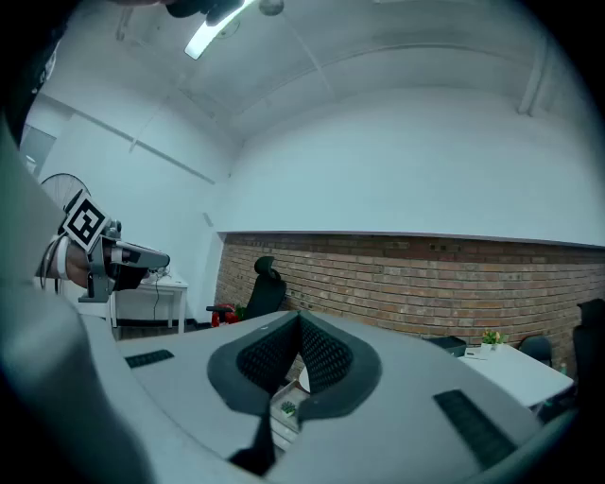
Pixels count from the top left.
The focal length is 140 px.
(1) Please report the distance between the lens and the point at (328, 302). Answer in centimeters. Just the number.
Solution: 101.9
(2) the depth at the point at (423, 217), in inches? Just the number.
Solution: 27.5
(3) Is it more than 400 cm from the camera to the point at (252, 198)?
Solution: no
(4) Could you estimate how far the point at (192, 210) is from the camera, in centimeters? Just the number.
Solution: 168.3
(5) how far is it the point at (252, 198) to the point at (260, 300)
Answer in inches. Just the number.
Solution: 44.5
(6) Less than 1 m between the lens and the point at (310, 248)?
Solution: no
